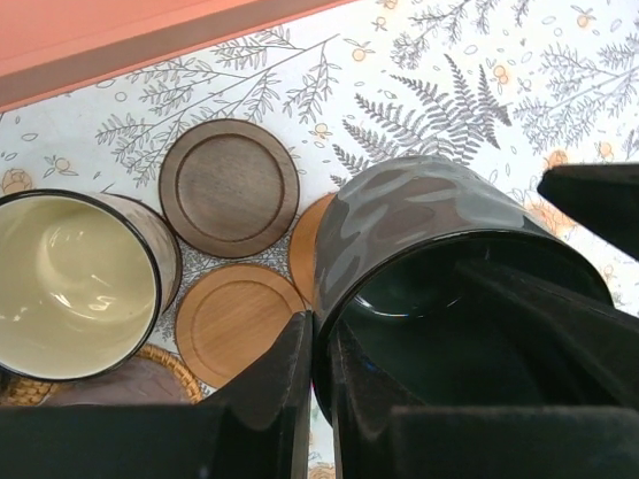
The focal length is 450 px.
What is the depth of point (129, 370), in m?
0.280
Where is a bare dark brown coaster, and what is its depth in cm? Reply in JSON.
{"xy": [229, 184], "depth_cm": 29.2}
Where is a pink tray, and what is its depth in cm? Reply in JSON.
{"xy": [38, 44], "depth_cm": 25.2}
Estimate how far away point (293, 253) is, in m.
0.308
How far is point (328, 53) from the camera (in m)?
0.299
